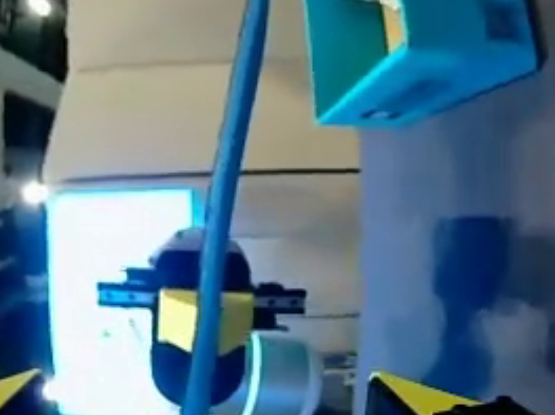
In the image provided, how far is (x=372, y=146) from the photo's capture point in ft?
2.75

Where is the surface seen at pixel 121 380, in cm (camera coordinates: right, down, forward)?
(-66.8, 76.6, 176.0)

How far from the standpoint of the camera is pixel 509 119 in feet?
1.33

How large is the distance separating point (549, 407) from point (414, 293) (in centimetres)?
34.6

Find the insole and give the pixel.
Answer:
[220,249]

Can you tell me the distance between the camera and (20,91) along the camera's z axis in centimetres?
472.8

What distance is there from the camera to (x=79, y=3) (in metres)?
2.10

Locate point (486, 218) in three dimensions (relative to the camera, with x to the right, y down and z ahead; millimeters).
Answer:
(236, 10, 460)

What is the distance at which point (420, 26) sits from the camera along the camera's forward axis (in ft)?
1.06

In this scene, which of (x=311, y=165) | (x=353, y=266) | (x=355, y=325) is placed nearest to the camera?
(x=311, y=165)

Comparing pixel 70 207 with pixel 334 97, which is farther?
pixel 70 207

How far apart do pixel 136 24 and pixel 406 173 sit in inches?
78.02

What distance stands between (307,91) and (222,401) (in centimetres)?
201.9

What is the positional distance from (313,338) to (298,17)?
1.70 metres

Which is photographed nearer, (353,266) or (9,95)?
(353,266)

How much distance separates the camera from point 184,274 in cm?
28.8

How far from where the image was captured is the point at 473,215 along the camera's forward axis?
48.7cm

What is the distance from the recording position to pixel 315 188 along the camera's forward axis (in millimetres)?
1990
